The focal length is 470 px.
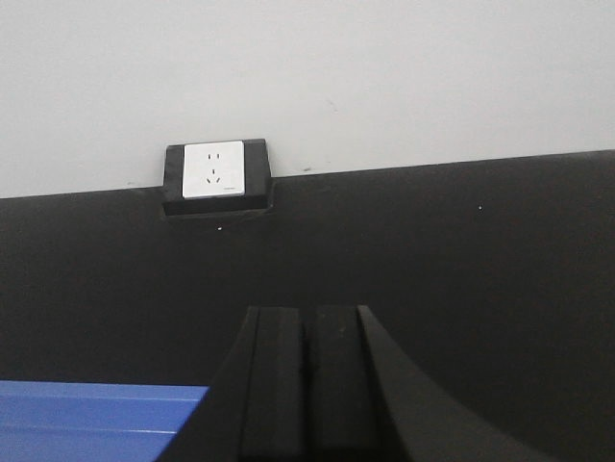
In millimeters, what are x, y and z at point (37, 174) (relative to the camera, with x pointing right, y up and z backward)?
(-412, 63, -730)

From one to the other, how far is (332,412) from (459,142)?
0.70 metres

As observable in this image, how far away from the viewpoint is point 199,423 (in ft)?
0.24

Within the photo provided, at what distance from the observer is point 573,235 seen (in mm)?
567

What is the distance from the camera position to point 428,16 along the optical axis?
2.052 feet

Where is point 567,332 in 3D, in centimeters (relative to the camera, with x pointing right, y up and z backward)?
(24.2, -10.9, -44.8)

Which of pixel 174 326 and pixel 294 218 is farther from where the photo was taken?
pixel 294 218

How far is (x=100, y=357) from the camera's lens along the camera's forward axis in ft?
1.53

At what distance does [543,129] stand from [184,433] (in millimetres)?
761

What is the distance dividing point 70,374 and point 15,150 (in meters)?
0.41

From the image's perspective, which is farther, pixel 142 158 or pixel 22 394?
pixel 142 158

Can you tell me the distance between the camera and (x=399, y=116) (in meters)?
0.70

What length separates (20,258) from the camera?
61.6cm

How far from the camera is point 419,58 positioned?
0.65 metres

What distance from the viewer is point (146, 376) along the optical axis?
445 mm

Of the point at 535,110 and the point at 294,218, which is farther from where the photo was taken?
the point at 535,110

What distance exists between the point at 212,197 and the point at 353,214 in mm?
195

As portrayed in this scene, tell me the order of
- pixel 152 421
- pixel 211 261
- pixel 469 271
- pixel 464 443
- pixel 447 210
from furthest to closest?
pixel 447 210 → pixel 211 261 → pixel 469 271 → pixel 152 421 → pixel 464 443

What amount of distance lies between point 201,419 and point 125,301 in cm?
49.7

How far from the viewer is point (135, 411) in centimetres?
38.7

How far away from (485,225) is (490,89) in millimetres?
214

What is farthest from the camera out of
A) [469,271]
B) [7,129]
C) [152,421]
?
[7,129]

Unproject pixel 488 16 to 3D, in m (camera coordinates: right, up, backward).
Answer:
(0.236, 0.261, -0.628)
